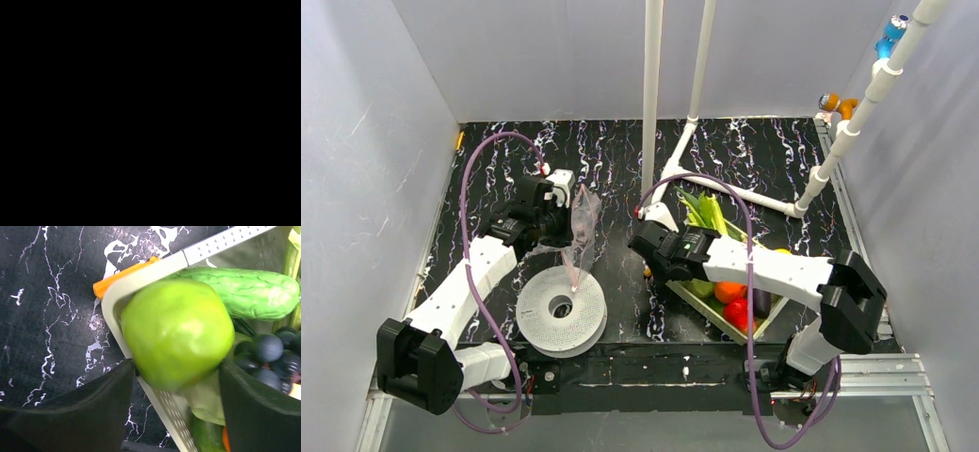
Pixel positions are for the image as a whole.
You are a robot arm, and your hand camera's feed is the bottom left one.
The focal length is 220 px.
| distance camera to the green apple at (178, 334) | 11.4 cm |
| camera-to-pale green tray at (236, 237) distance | 14.4 cm |
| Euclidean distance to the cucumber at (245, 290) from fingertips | 7.4 cm |
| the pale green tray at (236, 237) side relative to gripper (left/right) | right |
